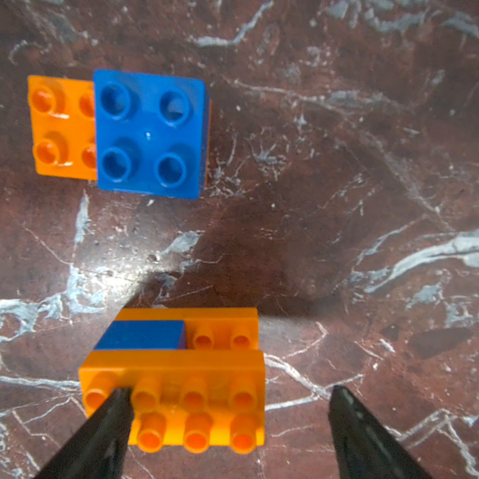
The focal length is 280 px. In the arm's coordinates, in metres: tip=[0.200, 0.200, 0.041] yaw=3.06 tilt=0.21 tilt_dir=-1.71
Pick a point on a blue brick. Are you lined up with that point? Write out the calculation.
Blue brick: pixel (151, 110)
Spot straight below the gripper: (230, 400)
Error right in the picture ≈ -0.023 m
Error up in the picture ≈ 0.087 m
Picture right, in the arm's axes = (cos(yaw), sin(yaw)) = (cos(3.06), sin(3.06)) = (-0.997, 0.082)
Picture up, in the arm's axes = (-sin(yaw), cos(yaw)) = (-0.082, -0.997)
Move = error right · picture right + error up · picture up = -0.023 · (-0.997, 0.082) + 0.087 · (-0.082, -0.997) = (0.016, -0.089) m
Goal = tip + move = (0.200, 0.200) + (0.016, -0.089) = (0.216, 0.111) m
Length of the move = √(0.016² + (-0.089)²) = 0.090 m
Lined up (within 0.02 m)? 0.090 ≥ 0.02, so no
